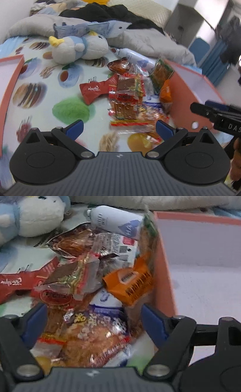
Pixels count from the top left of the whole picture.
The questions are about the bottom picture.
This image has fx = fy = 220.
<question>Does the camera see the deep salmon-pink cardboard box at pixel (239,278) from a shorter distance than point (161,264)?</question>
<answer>No</answer>
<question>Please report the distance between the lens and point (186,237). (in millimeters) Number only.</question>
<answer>405</answer>
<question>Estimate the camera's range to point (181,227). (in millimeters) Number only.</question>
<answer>391</answer>
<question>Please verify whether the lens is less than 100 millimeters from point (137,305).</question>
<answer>No</answer>
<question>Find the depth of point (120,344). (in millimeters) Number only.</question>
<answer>296</answer>
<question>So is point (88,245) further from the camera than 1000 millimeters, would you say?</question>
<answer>No</answer>
